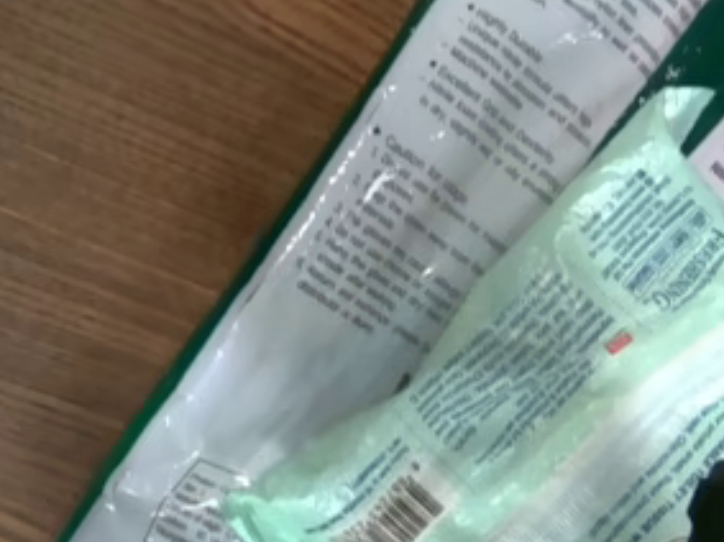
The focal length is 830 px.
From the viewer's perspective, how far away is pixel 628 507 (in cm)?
17.1

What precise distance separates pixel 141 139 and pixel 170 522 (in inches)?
3.30

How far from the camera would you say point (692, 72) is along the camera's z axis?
0.191 metres

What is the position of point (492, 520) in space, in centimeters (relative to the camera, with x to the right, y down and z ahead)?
(2.5, 4.8, 16.8)

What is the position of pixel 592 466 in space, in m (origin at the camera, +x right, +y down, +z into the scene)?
(0.044, 0.038, 0.170)

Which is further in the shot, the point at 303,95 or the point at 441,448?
the point at 303,95

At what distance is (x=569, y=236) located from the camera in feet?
0.539

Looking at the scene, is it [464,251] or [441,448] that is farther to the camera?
[464,251]

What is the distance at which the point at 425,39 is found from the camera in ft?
0.582

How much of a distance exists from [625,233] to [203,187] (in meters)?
0.089

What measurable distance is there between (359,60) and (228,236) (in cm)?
5.0

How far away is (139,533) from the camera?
176mm

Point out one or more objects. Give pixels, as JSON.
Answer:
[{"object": "glove pack", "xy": [472, 269]}]

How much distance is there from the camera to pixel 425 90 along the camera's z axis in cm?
17.8

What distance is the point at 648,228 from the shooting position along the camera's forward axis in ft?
0.545

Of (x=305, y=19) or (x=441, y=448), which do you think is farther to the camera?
(x=305, y=19)

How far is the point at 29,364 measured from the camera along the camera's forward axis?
7.19 inches

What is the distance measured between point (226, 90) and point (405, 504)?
0.314 feet
